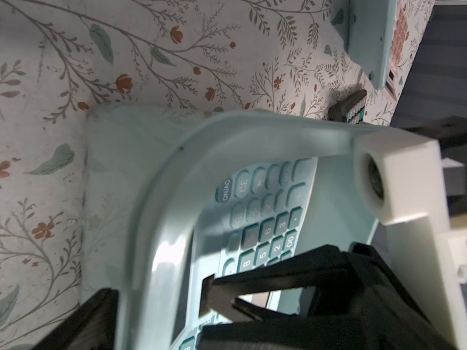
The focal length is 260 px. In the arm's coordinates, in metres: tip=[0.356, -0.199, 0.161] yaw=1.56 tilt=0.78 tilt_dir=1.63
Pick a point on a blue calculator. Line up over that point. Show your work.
Blue calculator: pixel (247, 227)
Spot straight below the gripper: (100, 167)
Gap right in the picture ≈ 0.062 m
Gap up in the picture ≈ -0.035 m
Picture right, in the arm's axes = (cos(yaw), sin(yaw)) = (cos(1.56), sin(1.56)) = (0.011, 1.000)
Picture up, in the arm's axes = (-sin(yaw), cos(yaw)) = (-1.000, 0.011)
Move = gap right · picture right + gap up · picture up = 0.062 · (0.011, 1.000) + (-0.035) · (-1.000, 0.011) = (0.036, 0.062) m
Goal = tip + move = (0.356, -0.199) + (0.036, 0.062) = (0.392, -0.137) m
Distance to move = √(0.036² + 0.062²) = 0.072 m
Lined up before the move (within 0.02 m)? 0.072 ≥ 0.02, so no
